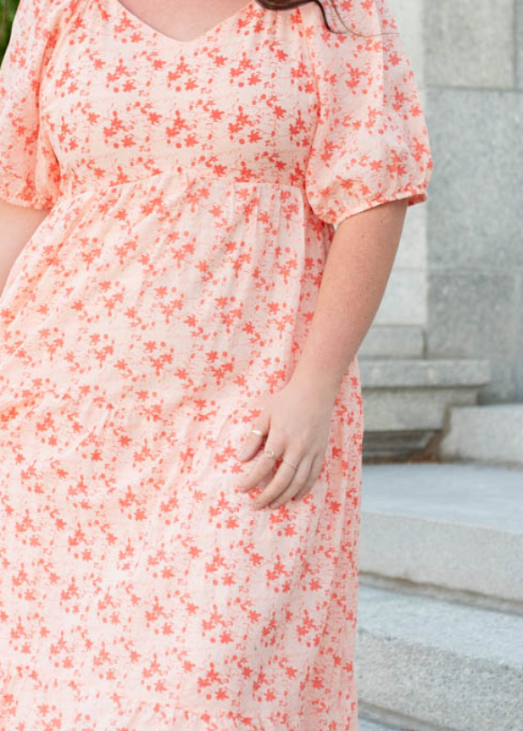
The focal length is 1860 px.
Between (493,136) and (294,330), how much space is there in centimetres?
359

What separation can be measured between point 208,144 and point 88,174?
0.21 meters

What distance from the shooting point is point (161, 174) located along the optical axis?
2.66 m

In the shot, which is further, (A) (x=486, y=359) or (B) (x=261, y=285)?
(A) (x=486, y=359)

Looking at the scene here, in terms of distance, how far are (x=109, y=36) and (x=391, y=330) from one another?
3.35 m

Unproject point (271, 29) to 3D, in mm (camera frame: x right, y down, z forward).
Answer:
(14, -466, 2605)

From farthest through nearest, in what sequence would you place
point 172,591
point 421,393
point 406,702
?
point 421,393
point 406,702
point 172,591

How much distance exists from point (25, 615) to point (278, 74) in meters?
0.86

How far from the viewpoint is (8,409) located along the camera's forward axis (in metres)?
2.74

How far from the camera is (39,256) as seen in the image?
108 inches

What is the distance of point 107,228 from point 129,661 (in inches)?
24.6

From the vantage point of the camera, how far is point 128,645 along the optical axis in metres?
2.56

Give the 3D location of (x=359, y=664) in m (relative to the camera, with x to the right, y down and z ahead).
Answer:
(0.21, 0.65, 4.05)

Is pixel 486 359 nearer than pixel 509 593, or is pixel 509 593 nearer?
pixel 509 593

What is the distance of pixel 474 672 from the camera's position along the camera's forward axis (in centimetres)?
368

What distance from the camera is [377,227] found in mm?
2598

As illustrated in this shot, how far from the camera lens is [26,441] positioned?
2.72 metres

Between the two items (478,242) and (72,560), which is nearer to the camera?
(72,560)

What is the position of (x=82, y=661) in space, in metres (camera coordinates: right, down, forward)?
(-0.25, 0.42, 2.61)

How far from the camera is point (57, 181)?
9.36 ft

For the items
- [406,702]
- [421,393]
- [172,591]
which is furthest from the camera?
[421,393]

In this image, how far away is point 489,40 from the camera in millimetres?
6069

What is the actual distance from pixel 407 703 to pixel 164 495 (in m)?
1.44
